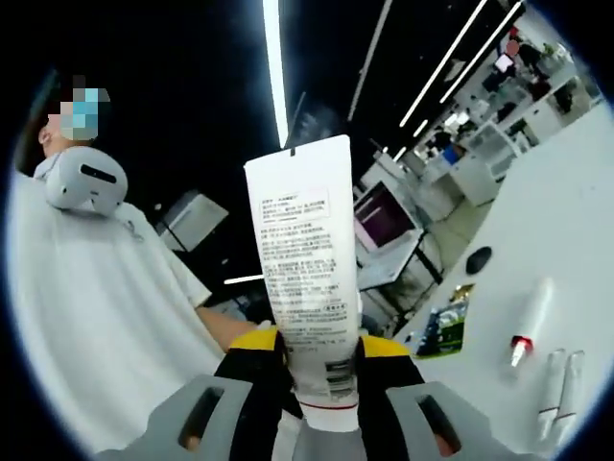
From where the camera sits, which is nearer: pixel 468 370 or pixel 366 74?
pixel 468 370

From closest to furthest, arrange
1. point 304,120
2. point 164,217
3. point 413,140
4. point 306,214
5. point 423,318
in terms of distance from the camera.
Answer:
point 306,214, point 423,318, point 304,120, point 164,217, point 413,140

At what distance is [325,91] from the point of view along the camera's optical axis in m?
2.485

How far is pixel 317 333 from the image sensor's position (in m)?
0.089

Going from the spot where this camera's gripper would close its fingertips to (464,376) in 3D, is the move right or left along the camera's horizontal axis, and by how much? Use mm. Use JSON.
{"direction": "right", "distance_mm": 226}

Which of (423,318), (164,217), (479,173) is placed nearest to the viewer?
(423,318)

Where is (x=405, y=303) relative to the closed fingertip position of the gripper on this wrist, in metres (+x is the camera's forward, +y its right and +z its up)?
(1.731, 0.854, -0.585)

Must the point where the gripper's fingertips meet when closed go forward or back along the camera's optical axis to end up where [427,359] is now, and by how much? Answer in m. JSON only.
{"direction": "forward", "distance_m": 0.196}

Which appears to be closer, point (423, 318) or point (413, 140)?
point (423, 318)

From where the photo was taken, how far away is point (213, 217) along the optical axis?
9.084 feet

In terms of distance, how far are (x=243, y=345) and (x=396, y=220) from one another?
2.438 feet

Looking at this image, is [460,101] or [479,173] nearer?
[479,173]

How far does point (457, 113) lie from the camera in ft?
9.061

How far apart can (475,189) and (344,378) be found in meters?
2.947

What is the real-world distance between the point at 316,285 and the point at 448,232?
3.160 m

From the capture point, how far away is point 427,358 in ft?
1.067

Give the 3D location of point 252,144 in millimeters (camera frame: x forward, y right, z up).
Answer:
(2519, -936, 1332)

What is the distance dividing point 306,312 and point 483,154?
7.101 feet

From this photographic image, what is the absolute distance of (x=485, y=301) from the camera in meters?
0.312

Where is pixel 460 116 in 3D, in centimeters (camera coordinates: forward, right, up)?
(273.5, 279.2, 243.0)

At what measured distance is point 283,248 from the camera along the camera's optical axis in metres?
0.085

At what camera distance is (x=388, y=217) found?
762mm

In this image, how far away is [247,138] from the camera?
238.7 cm

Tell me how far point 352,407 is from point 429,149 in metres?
4.682

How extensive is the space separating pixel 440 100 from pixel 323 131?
4128mm

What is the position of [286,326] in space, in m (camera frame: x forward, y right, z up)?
(0.090, -0.016, -0.041)

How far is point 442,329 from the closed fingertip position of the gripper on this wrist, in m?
0.382
